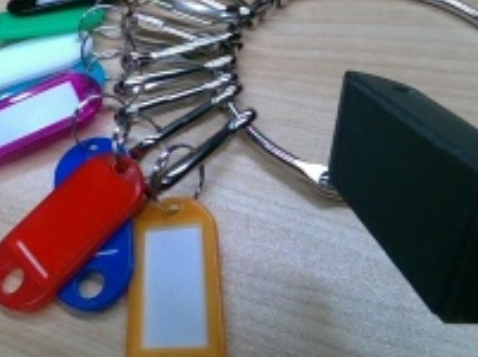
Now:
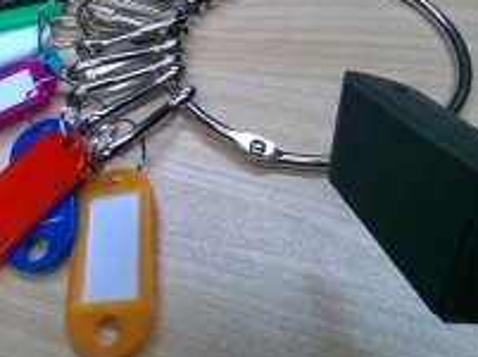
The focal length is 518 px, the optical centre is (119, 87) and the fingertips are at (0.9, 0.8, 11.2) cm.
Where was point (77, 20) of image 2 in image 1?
[121, 29]
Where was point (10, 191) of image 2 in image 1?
[58, 218]
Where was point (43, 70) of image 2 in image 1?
[88, 83]
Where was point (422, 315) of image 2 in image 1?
out of view
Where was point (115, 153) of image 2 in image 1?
[174, 182]
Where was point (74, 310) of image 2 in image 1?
[135, 355]
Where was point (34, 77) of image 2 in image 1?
[77, 90]
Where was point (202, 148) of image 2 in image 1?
[263, 176]
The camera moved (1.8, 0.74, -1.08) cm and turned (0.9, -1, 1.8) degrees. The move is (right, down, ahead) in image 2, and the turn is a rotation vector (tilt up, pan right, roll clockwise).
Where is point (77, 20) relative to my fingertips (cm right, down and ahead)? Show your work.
Match in image 1: (121, 29)
Lens distortion: small
Corrected for the turn = (121, 29) rotated by (-0.9, 1, -1.8) degrees = (128, 37)
Shift in x = 128 - 77 = 51 px
Pixels from centre = 128 - 119 = 9 px
Depth = (focal length * move right - pixels from centre * move ahead) / shift = (518 * 1.8 - 9 * (-1.08)) / 51 = (932.4 - (-9.72)) / 51 = 942.12 / 51 = 18.5 cm
Right of the camera = (x - centre x) * depth / focal length = (77 - 119) * 18.5 / 518 = -1.5 cm
Down from the camera = (y - centre y) * depth / focal length = (20 - 87) * 18.5 / 518 = -2.4 cm
Offset = (right, down, depth) - fingertips = (-1.5, -2.4, 18.5) - (0.9, 0.8, 11.2) = (-2.4, -3.2, 7.3) cm
Between the fingers? no
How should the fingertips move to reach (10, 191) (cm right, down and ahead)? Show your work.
Match in image 1: (58, 218)
Lens distortion: small
Corrected for the turn = (58, 218) rotated by (-0.9, 1, -1.8) degrees = (71, 228)
Shift in x = 71 - 10 = 61 px
Pixels from centre = 71 - 119 = -48 px
Depth = (focal length * move right - pixels from centre * move ahead) / shift = (518 * 1.8 - (-48) * (-1.08)) / 61 = (932.4 - 51.84) / 61 = 880.56 / 61 = 14.4 cm
Right of the camera = (x - centre x) * depth / focal length = (10 - 119) * 14.4 / 518 = -3.0 cm
Down from the camera = (y - centre y) * depth / focal length = (191 - 87) * 14.4 / 518 = 2.9 cm
Offset = (right, down, depth) - fingertips = (-3.0, 2.9, 14.4) - (0.9, 0.8, 11.2) = (-3.9, 2.1, 3.2) cm
Between the fingers? no
